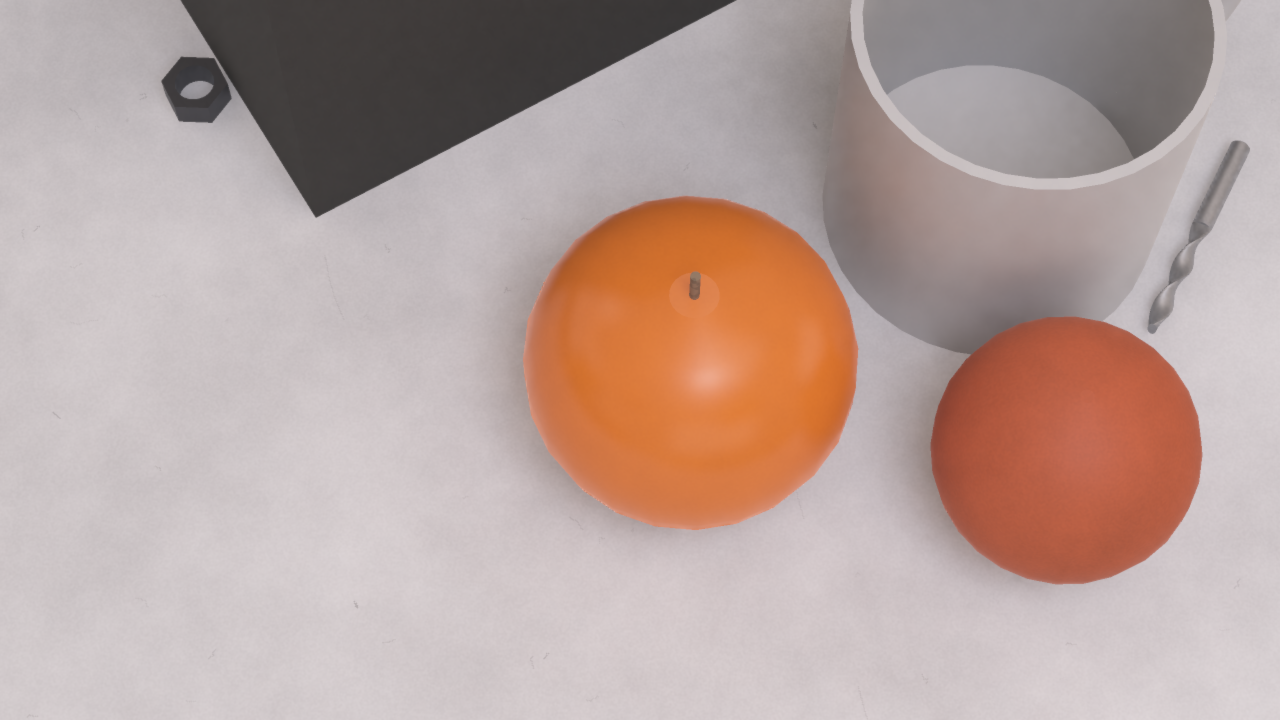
Query: From the camera's point of view, is the ball seen at (1066, 450) or the nut seen at (192, 74) farther away?
A: the nut
B: the ball
Result: A: the nut
Query: How far are the nut seen at (192, 74) and the ball seen at (1066, 450) from each other?
A: 3 cm
B: 27 cm
C: 14 cm
D: 7 cm
Result: B: 27 cm
Query: Tell me the distance between the camera and the spot at pixel (293, 547).
A: 67 cm
B: 35 cm
C: 129 cm
D: 18 cm
Result: A: 67 cm
